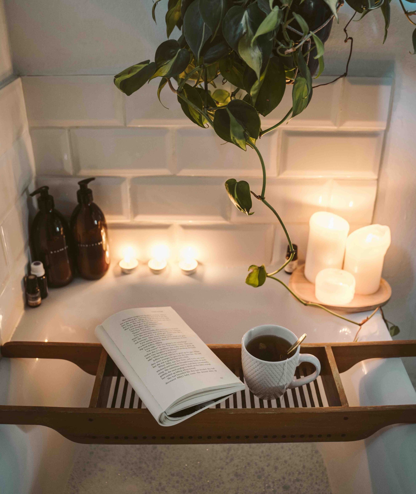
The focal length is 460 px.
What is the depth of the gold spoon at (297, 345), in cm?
74.0
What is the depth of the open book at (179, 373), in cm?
76.0
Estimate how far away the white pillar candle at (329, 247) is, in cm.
104.9
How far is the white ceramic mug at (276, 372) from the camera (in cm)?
74.7
